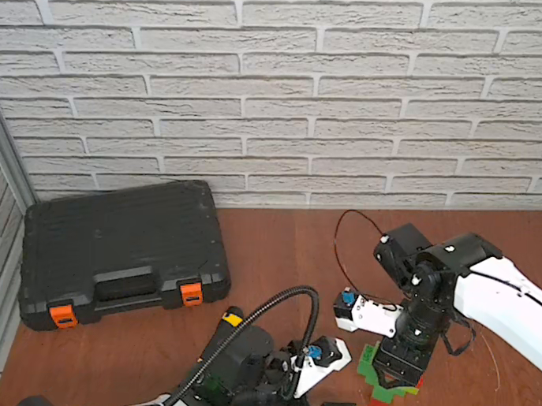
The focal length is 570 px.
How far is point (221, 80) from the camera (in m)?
1.042
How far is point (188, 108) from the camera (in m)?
1.086
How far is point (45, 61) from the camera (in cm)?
101.0
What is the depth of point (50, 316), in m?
0.990
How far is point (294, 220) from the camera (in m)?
1.219
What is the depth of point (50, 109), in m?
1.081
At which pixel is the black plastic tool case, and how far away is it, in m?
(92, 258), 1.046 m
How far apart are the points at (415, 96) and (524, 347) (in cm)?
64.1
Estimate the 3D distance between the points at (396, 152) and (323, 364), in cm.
59.8
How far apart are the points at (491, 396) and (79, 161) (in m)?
0.913
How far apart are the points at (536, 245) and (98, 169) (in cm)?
93.1
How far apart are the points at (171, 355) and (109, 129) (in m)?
0.465
